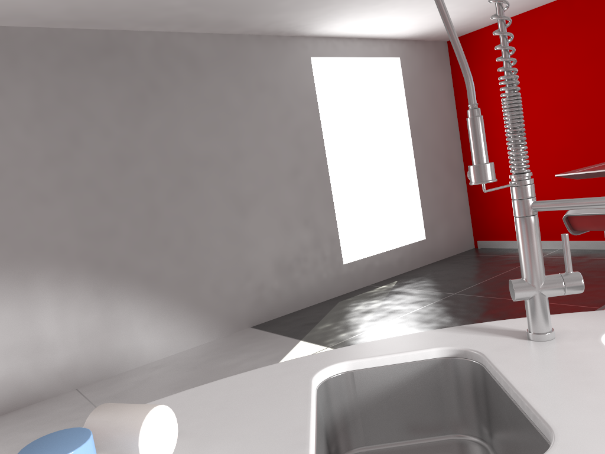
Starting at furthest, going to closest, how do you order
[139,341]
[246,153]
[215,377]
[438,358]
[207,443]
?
[246,153]
[139,341]
[215,377]
[438,358]
[207,443]

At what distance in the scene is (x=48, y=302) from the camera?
3722 millimetres

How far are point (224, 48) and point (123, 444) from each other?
4.37 m

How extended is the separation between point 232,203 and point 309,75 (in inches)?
61.2

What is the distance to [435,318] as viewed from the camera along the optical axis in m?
4.08

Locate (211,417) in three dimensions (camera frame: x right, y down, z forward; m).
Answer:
(-0.15, 0.32, 0.88)

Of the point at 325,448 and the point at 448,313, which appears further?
the point at 448,313

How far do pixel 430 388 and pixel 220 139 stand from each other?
3822 mm

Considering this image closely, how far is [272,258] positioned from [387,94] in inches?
103

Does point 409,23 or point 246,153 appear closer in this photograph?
point 246,153

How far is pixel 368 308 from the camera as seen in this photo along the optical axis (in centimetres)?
467

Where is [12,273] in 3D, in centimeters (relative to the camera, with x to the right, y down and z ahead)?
(-199, 32, 359)

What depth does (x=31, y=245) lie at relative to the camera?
367cm

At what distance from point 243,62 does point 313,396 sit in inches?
167

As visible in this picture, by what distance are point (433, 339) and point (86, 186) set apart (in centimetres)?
343

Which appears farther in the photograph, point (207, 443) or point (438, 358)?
point (438, 358)

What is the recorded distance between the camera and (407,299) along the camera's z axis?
477 centimetres

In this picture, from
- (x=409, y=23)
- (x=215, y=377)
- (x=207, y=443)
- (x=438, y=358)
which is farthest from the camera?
(x=409, y=23)

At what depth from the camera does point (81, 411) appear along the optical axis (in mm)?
3377

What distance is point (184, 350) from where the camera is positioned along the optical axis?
14.2 ft

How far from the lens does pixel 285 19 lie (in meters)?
4.49

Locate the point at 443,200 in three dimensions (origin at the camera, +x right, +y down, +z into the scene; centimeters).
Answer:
(171, -32, 634)

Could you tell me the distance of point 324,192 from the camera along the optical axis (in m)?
5.24
